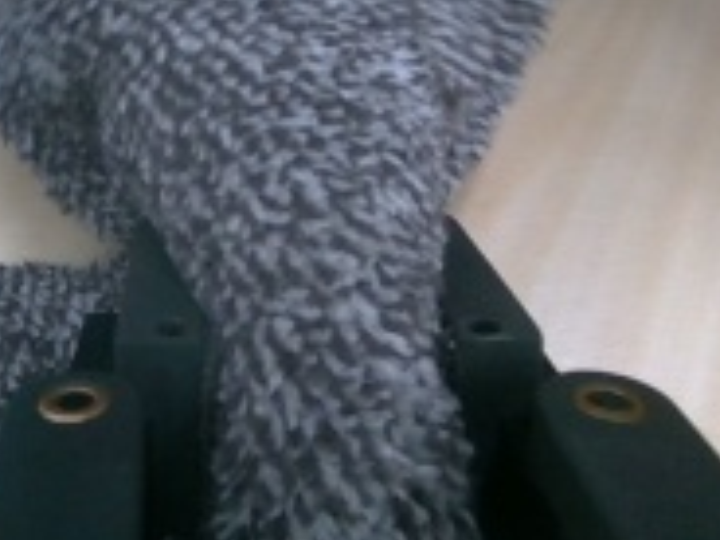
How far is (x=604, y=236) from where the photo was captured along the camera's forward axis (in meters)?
0.16

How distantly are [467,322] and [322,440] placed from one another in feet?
0.06

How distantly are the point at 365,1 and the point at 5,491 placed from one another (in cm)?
5.6

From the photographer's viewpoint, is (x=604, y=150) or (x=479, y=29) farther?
(x=604, y=150)

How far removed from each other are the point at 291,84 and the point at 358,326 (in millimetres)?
24

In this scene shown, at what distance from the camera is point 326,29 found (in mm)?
81

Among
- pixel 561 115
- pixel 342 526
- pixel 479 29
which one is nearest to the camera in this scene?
pixel 342 526

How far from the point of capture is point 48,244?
11.8 cm

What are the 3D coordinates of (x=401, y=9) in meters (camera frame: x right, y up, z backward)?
(0.004, 0.026, -0.086)

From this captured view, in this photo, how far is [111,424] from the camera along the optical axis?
6.5 cm

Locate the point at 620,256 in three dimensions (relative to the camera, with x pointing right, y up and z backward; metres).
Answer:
(0.045, 0.003, -0.160)

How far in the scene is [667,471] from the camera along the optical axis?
0.07 metres

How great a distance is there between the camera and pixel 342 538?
6.7 cm

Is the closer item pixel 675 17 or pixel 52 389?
pixel 52 389

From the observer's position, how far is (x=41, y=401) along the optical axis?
0.218 feet

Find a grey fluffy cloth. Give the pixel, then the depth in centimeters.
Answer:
(256, 41), 7.9 centimeters

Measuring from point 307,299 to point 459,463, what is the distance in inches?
0.72

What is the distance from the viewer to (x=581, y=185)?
6.34 inches
